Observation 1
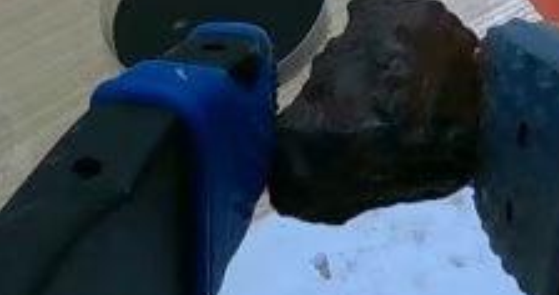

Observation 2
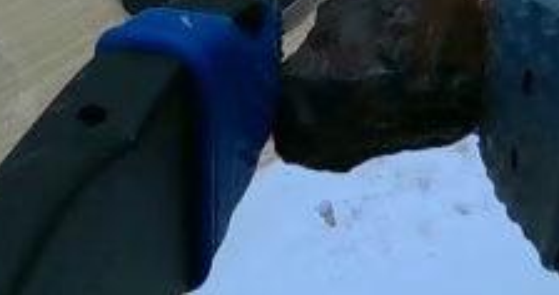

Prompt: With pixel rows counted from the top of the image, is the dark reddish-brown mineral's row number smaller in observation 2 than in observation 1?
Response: yes

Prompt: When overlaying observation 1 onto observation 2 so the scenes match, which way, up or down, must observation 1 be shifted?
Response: up

